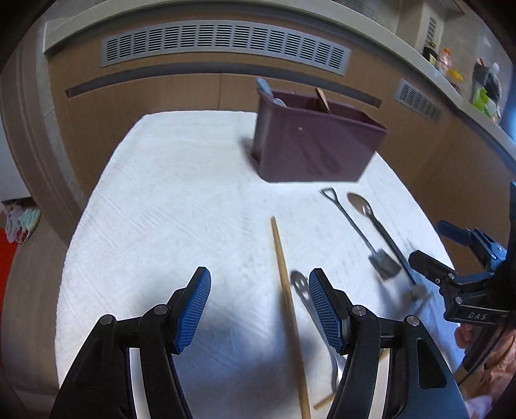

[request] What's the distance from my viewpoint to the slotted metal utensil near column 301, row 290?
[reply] 16.9cm.
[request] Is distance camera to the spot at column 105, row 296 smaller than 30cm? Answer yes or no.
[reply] Yes.
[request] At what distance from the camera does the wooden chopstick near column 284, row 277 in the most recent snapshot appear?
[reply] 17.5cm.
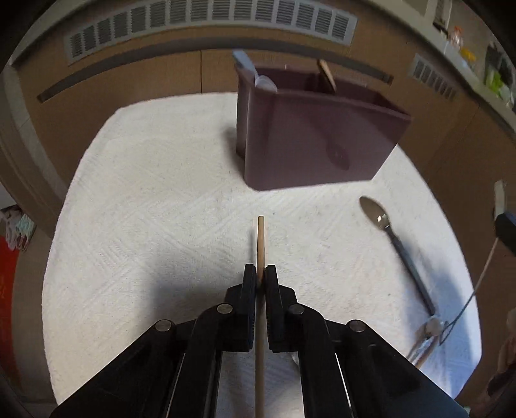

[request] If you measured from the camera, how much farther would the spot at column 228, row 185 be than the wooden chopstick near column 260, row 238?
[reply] 5.2cm.
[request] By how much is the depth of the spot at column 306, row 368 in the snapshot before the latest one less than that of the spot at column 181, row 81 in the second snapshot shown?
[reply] 17.9cm.
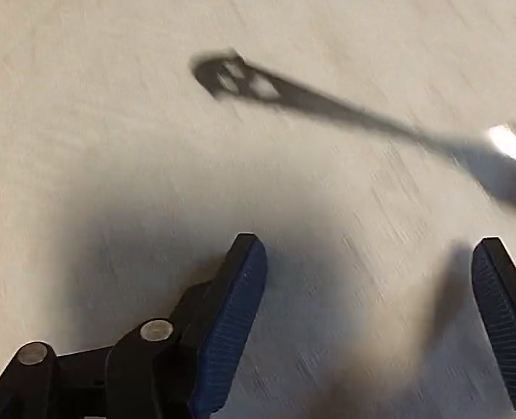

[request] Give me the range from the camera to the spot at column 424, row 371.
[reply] 11.8cm.
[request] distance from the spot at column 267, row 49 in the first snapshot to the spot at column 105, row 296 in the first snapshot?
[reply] 50.1cm.
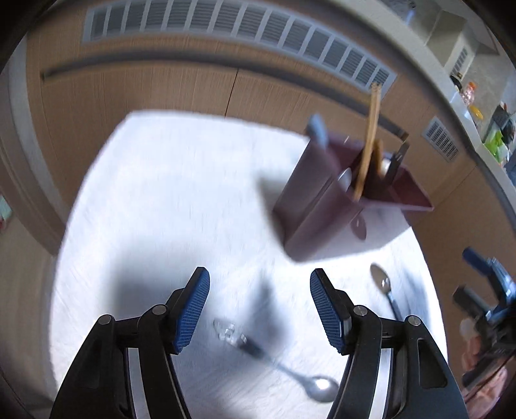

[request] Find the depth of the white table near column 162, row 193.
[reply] 18.3cm.
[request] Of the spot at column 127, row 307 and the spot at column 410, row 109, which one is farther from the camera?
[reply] The spot at column 410, row 109.
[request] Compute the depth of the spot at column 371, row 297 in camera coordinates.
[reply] 19.2cm.
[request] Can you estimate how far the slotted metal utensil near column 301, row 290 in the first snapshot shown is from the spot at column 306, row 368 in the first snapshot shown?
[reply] 7.1cm.
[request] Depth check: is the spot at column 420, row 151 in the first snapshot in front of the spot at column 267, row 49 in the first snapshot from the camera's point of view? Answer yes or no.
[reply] No.
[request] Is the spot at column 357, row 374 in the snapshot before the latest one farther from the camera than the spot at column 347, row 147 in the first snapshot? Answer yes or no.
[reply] No.
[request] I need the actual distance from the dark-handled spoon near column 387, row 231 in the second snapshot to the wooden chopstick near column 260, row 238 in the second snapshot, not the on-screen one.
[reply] 15.0cm.
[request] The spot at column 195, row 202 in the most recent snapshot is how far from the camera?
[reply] 19.0cm.
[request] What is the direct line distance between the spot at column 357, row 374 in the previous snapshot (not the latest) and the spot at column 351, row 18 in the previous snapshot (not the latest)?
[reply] 12.3cm.
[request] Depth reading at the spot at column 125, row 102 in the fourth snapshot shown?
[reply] 25.6cm.
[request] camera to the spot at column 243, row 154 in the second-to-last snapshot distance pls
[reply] 14.0cm.
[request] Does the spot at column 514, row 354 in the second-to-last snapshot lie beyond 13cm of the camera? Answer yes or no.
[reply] No.
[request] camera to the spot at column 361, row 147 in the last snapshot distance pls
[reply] 17.4cm.
